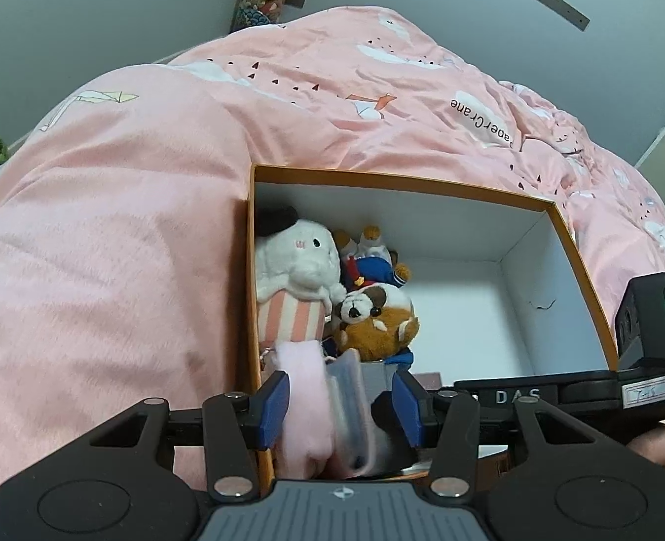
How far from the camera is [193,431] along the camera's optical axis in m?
0.086

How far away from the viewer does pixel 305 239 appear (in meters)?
0.256

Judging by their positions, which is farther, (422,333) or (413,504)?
(422,333)

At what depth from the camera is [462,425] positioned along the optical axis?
8.0 cm

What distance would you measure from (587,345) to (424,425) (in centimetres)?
24.9

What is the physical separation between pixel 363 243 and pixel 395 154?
13.7cm

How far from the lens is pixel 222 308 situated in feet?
0.688

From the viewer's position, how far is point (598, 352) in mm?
240

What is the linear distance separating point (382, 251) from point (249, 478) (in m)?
0.249

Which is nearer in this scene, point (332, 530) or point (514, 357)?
point (332, 530)

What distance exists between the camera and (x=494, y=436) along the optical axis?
0.084 m

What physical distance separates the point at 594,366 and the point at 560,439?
0.784 ft

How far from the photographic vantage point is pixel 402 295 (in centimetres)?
26.6

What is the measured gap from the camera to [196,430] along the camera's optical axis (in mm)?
87

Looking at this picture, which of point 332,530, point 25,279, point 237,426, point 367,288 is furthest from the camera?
point 367,288

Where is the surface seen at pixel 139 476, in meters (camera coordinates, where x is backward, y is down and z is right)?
(-0.055, 0.038, -0.037)

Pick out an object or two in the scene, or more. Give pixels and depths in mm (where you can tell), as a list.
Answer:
- white plush [299,268]: 246 mm
- grey pouch [360,399]
- pink pouch [303,406]
- brown plush [381,324]: 254 mm

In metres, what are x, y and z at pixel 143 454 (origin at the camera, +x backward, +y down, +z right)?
(-0.064, 0.038, -0.040)
